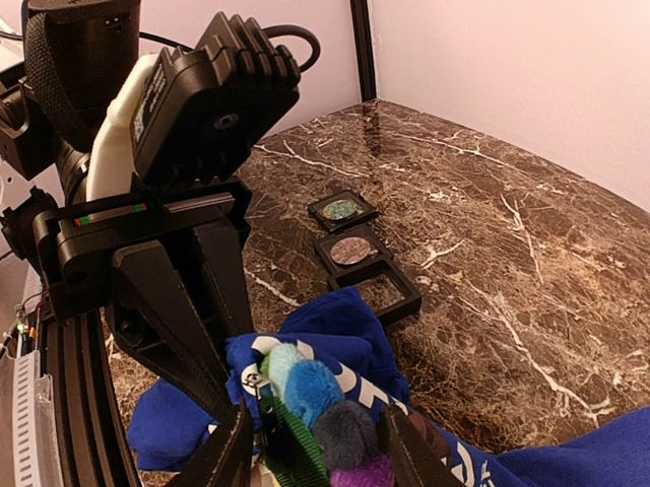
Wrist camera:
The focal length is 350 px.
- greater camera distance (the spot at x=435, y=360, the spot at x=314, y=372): spot at x=435, y=360
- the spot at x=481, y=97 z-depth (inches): 22
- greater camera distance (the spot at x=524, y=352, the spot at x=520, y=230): spot at x=520, y=230
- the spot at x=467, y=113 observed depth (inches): 24
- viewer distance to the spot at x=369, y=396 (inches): 5
